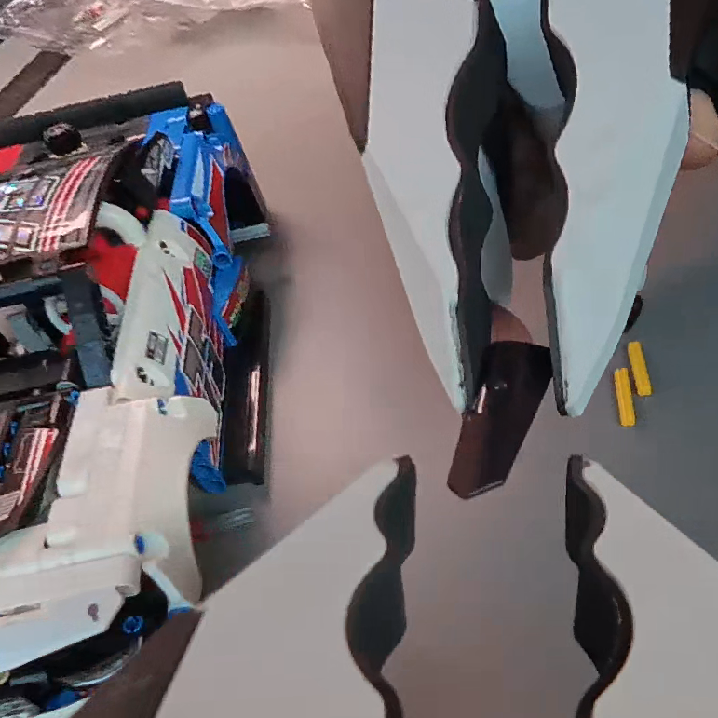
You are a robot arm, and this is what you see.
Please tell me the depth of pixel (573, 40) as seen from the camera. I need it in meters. 0.164 m
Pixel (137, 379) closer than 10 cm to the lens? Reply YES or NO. NO
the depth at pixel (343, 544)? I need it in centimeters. 10.6 cm
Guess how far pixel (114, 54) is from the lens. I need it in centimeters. 56.1 cm
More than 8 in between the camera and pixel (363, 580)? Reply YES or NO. NO
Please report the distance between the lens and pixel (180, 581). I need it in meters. 0.191 m
